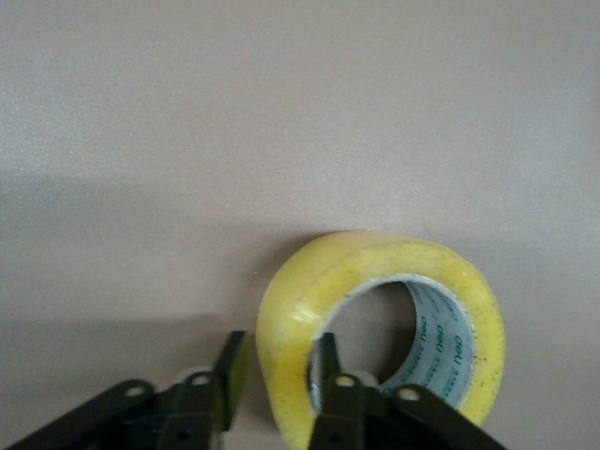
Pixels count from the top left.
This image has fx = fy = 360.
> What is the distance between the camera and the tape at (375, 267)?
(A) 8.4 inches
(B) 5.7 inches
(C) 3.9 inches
B
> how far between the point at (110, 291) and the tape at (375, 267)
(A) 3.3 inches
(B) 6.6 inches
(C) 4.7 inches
C
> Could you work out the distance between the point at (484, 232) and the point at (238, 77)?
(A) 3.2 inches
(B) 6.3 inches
B
